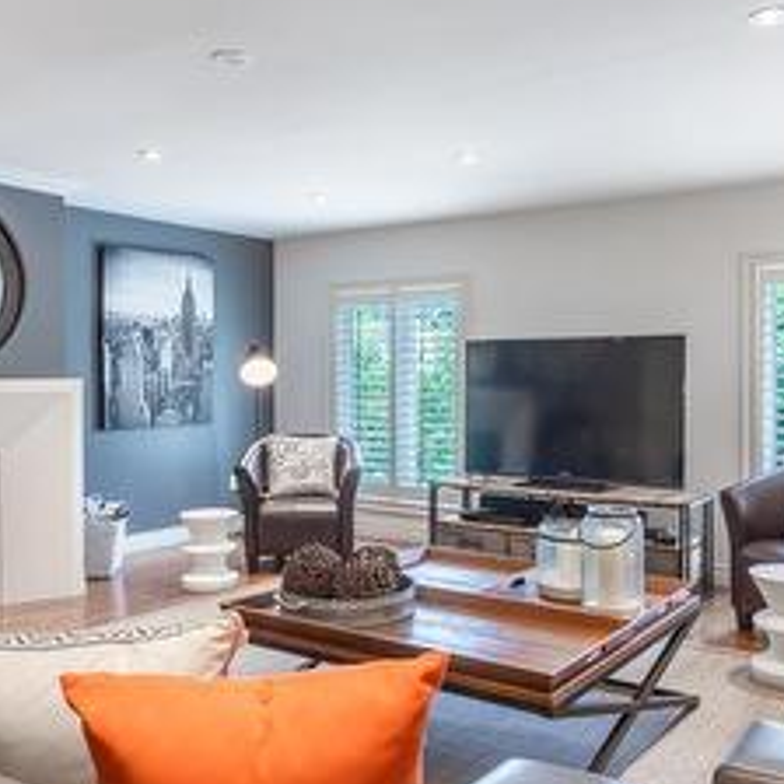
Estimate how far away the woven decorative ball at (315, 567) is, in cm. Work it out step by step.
Edges: (281, 568), (342, 568)
Real span ≈ 19.9 cm
Span in pixels = 342 - 281 = 61 px
Focal length ≈ 880 px
Depth = focal length * real span / span in pixels = 880 * 19.9 / 61 = 287.1 cm
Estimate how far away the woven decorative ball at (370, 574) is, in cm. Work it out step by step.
Edges: (338, 576), (405, 576)
Real span ≈ 22.1 cm
Span in pixels = 405 - 338 = 67 px
Depth = focal length * real span / span in pixels = 880 * 22.1 / 67 = 290.3 cm
